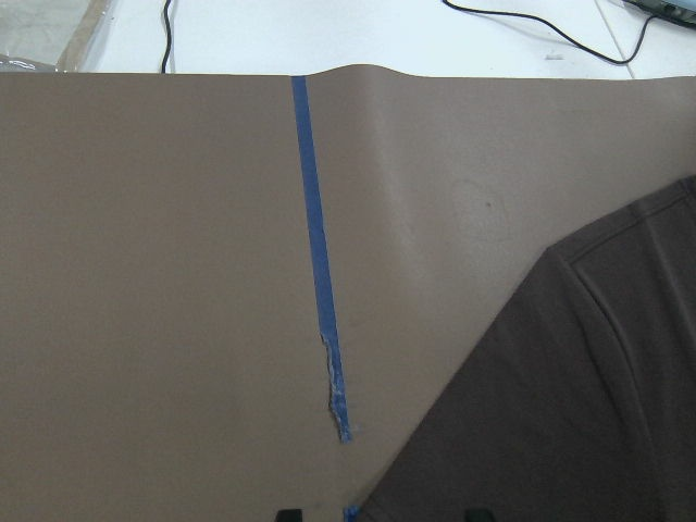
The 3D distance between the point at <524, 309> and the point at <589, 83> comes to 22.1cm.
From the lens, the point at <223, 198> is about 32.1cm away.
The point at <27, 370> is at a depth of 26.2cm.
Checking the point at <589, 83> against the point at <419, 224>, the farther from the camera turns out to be the point at <589, 83>.
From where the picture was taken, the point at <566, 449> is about 28.1cm away.
